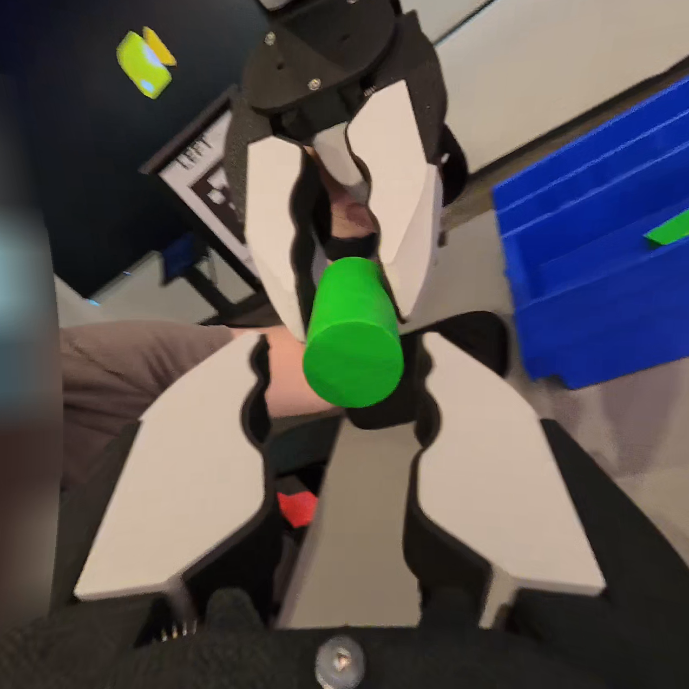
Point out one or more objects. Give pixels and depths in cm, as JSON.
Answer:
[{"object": "cylinder", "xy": [352, 341], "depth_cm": 12.5}]

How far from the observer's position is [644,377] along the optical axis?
310 mm

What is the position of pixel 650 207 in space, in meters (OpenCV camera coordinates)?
(0.291, -0.129, 0.418)

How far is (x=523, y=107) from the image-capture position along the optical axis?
8.019 ft

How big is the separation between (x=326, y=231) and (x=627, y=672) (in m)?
0.192

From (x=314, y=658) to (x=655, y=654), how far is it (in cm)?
4.3

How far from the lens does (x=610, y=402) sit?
31.1 cm

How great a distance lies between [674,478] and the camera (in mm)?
252

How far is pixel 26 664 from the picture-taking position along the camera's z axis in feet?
0.172

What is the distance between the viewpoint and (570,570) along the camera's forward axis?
0.062m

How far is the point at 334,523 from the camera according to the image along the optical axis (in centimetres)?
39.0

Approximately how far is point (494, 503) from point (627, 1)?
287.6cm

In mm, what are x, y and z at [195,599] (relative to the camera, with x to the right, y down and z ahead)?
(-22, 38, 63)

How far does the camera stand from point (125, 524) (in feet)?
0.229
